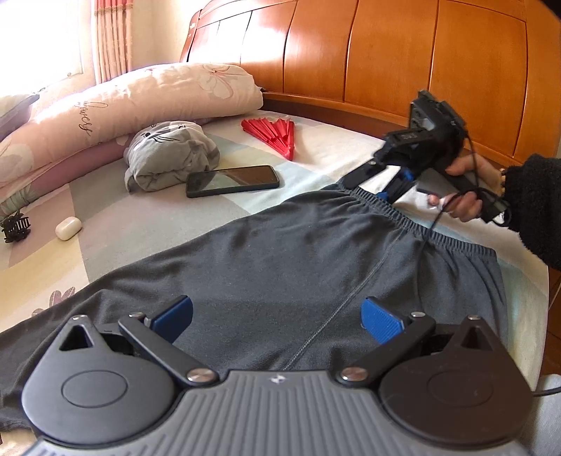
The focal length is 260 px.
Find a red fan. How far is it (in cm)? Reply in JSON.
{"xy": [274, 133], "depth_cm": 60.5}
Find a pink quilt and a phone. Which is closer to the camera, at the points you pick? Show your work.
Pink quilt: pixel (116, 105), depth ≈ 50.7 cm
Phone: pixel (233, 181), depth ≈ 43.8 cm
Compare the depths: 43.8 < 50.7
Answer: phone
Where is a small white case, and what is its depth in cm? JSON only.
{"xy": [68, 228], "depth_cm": 33.2}
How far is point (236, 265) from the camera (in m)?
0.281
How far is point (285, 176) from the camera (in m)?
0.466
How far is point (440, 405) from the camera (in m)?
0.041
